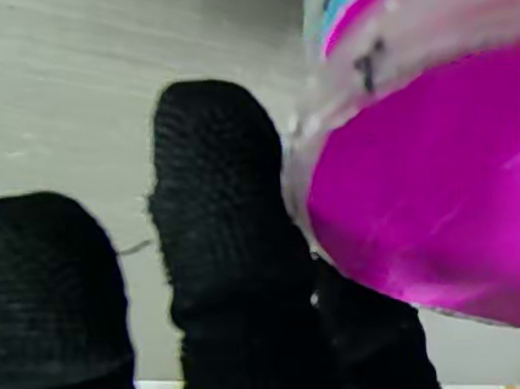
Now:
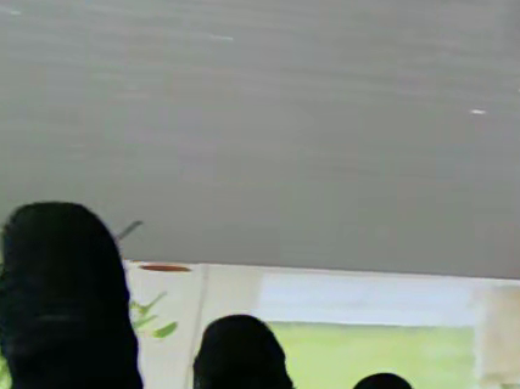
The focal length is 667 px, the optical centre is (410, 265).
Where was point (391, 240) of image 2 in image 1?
out of view
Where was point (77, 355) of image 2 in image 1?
on the gripper
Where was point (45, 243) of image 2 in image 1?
on the gripper
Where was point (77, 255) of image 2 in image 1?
on the gripper
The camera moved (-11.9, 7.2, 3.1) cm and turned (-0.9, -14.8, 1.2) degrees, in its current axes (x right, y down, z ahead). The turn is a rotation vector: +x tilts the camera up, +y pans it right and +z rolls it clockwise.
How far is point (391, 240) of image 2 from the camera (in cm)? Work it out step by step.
Same point in image 1: out of view, so can't triangulate
Depth ≈ 43.3 cm
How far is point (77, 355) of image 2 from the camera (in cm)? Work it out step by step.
Same point in image 1: it moves with the camera, so can't triangulate
Depth ≈ 8.9 cm
